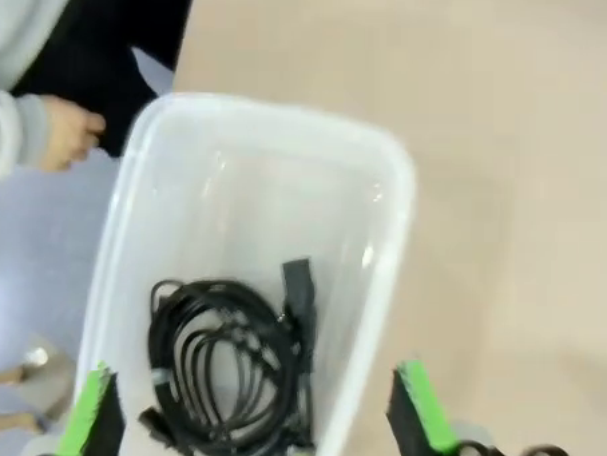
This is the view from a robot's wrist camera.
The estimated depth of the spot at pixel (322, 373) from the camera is 16.2 inches.
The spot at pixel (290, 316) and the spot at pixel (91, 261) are 52.7 inches apart.
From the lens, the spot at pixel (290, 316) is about 14.8 inches away.
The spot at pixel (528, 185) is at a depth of 15.1 inches.
